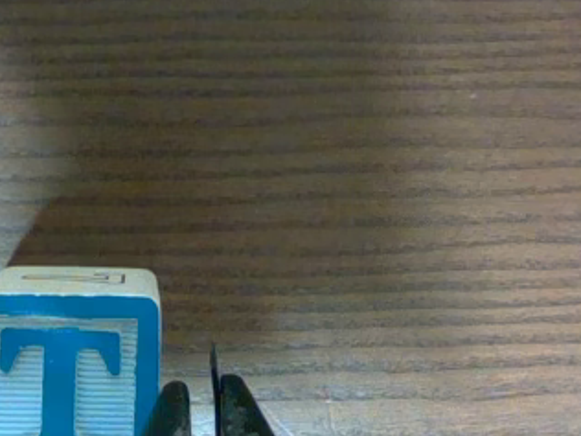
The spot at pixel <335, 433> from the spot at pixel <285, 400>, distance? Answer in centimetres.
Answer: Just about 1.3cm.
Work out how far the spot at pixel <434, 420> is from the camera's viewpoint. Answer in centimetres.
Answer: The camera is 13.1cm from the spot at pixel <434, 420>.
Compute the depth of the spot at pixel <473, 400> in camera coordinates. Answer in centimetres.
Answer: Maybe 13.3cm.
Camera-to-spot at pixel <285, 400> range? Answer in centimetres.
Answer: 12.3cm or so.
